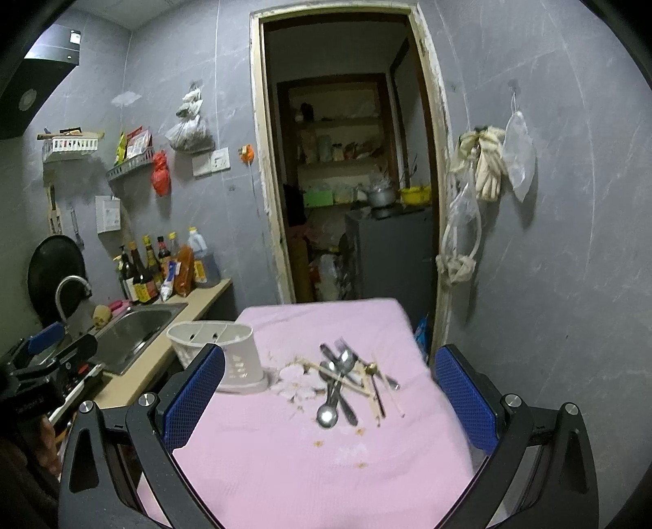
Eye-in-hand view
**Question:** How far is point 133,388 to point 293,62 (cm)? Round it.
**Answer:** 251 cm

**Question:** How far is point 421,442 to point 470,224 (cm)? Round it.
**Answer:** 82 cm

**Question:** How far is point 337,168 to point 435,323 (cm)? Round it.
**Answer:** 162 cm

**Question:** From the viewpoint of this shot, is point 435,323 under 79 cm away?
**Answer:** No

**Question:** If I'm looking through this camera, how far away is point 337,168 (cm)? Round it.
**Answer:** 214 cm

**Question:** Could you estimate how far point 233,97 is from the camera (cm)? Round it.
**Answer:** 77 cm

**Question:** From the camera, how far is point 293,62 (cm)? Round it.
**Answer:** 164 cm

